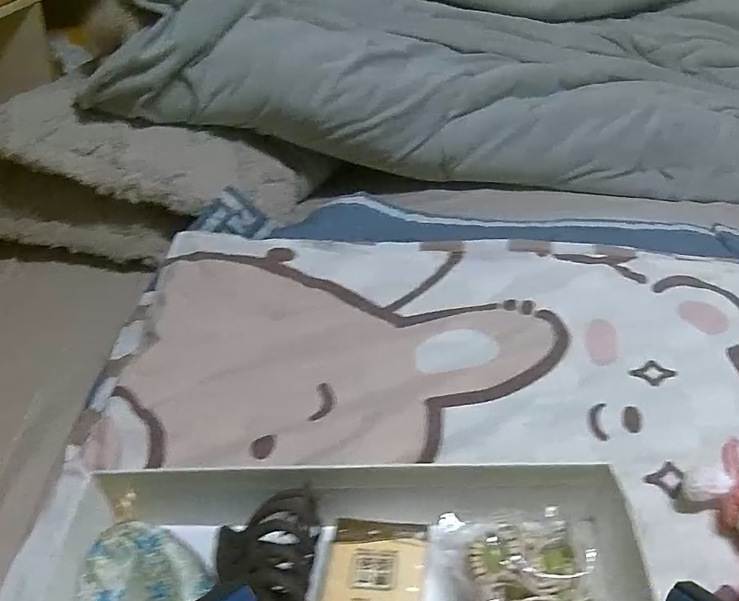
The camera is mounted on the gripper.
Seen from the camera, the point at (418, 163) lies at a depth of 701 mm.
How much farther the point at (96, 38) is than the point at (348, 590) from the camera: 383 mm.
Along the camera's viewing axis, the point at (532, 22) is 854 mm out.
